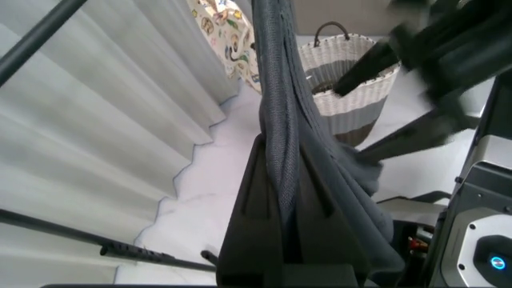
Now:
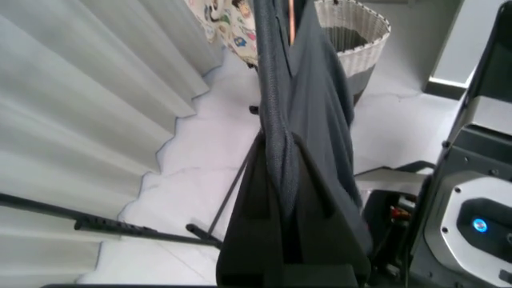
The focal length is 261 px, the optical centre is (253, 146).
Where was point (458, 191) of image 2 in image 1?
[473, 228]
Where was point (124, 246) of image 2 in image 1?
[139, 271]
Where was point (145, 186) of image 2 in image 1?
[161, 211]
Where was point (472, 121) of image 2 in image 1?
[483, 158]
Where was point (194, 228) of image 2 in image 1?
[208, 255]
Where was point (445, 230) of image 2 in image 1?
[461, 267]
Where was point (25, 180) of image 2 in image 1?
[52, 204]
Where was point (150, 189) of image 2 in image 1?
[166, 214]
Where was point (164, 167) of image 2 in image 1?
[180, 193]
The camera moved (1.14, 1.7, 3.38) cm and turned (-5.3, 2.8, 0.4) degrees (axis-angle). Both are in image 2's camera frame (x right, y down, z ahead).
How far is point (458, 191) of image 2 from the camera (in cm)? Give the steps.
In image 1: (473, 228)
Lens distortion: small
With the camera's turn undone = (473, 228) rotated by (5.3, -2.8, -0.4) degrees = (448, 198)
Shift in x = 448 - 458 = -10 px
Pixels from centre = 448 - 253 = 195 px
Depth = (focal length * move right - pixels from centre * move ahead) / shift = (261 * 1.14 - 195 * 3.38) / (-10) = (297.54 - 659.1) / (-10) = -361.56 / (-10) = 36.2 cm
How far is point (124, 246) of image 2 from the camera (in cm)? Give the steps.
In image 1: (139, 271)
Lens distortion: small
With the camera's turn undone = (139, 271) rotated by (5.3, -2.8, -0.4) degrees = (129, 246)
Shift in x = 129 - 124 = 5 px, too small to triangulate
Estimated depth: about 137.8 cm
